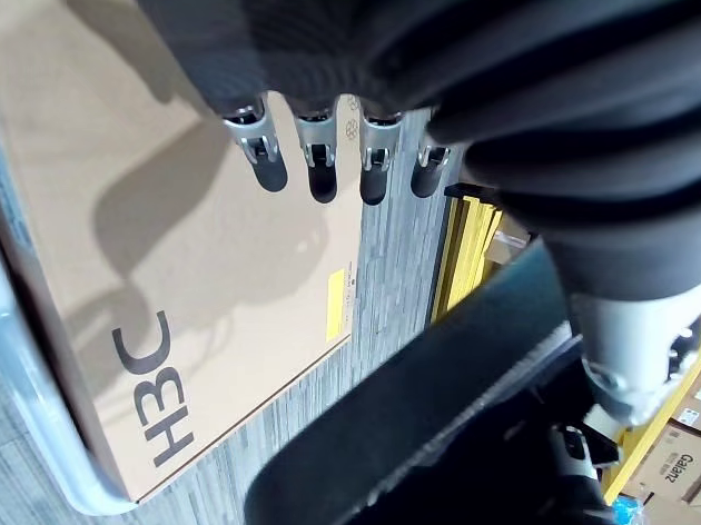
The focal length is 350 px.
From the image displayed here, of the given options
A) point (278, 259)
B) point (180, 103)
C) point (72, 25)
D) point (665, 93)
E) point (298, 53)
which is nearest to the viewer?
point (665, 93)

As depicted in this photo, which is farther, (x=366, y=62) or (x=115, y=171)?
(x=115, y=171)

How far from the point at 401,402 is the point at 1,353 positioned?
0.288 m

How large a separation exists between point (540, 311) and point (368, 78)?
0.095 meters

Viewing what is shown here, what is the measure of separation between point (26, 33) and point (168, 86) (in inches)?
2.64

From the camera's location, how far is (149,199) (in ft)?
0.769

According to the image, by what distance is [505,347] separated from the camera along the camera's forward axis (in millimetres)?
112

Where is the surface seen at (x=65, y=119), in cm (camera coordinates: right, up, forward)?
(-15.1, 7.6, 19.2)

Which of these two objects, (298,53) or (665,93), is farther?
(298,53)

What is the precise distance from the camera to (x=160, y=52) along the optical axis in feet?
0.709

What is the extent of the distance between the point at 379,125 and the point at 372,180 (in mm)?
39

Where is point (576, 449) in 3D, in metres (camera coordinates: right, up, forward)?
(0.126, -0.104, 0.184)

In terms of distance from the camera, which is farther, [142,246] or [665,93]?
[142,246]

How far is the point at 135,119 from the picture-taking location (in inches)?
8.47

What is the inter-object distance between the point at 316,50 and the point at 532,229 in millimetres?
54

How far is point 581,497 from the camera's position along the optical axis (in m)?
0.162

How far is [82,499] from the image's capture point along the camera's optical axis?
311 mm

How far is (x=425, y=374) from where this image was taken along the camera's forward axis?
114 mm

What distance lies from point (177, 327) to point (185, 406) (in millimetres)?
80

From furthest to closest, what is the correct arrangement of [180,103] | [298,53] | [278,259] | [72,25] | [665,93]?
[278,259] > [180,103] > [72,25] > [298,53] > [665,93]

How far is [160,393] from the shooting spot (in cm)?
28.1

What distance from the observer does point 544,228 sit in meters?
0.067

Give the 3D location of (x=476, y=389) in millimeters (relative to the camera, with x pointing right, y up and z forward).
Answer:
(40, -40, 107)
